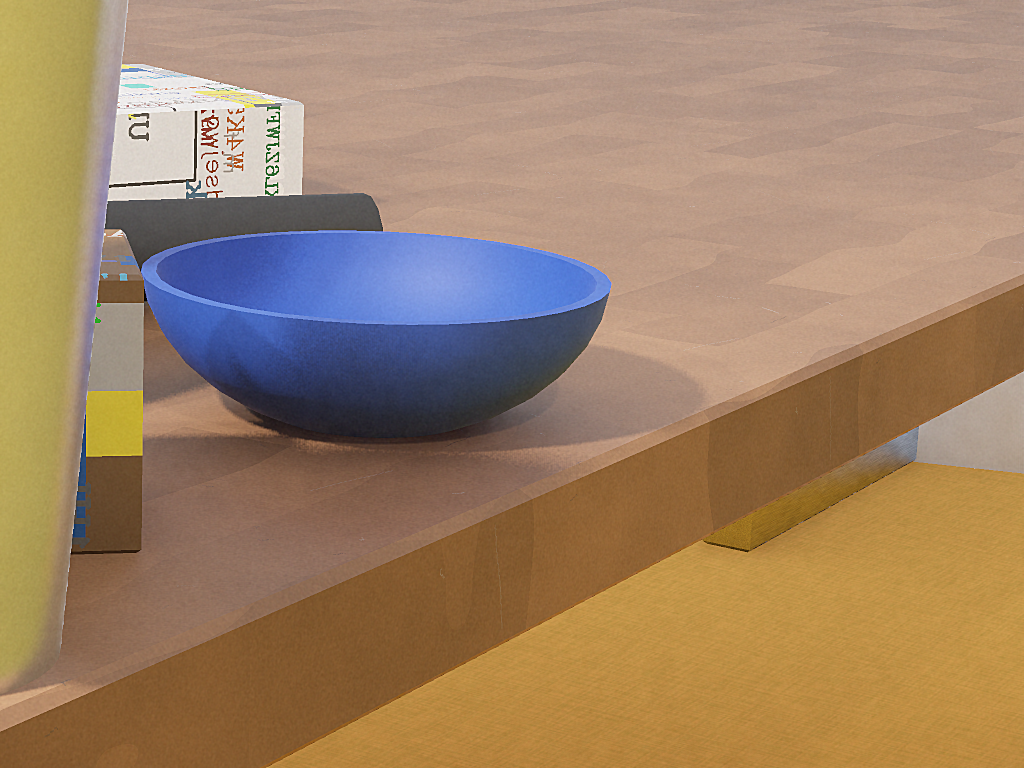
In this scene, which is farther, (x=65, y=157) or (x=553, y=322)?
(x=553, y=322)

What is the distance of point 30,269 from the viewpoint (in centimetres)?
34.0

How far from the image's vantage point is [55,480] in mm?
357

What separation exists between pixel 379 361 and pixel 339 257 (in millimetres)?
90

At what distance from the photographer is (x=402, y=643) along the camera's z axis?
44.1 centimetres

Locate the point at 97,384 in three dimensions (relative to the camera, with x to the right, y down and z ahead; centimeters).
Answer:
(-6.9, 0.0, 41.5)

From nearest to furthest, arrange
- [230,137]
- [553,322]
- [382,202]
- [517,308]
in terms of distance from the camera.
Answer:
[553,322]
[517,308]
[230,137]
[382,202]

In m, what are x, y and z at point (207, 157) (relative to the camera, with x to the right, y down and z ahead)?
(-0.086, -0.064, 0.703)

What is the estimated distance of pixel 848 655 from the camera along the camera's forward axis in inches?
92.51

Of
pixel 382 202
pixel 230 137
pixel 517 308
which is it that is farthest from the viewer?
pixel 382 202

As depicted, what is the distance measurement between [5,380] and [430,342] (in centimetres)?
14.3

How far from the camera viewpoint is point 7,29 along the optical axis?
326mm

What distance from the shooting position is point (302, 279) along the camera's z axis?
557 mm

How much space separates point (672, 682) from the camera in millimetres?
2259

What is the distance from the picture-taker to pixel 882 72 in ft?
3.923

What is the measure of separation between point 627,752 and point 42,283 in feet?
5.859

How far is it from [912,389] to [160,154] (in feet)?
0.713

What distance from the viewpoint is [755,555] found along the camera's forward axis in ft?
8.665

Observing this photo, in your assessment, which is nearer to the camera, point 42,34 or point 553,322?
point 42,34

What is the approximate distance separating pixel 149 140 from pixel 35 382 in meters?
0.352

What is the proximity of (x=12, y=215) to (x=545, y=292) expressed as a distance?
8.73 inches

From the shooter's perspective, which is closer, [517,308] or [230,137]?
[517,308]

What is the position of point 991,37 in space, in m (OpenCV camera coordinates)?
(0.267, -0.193, 1.392)
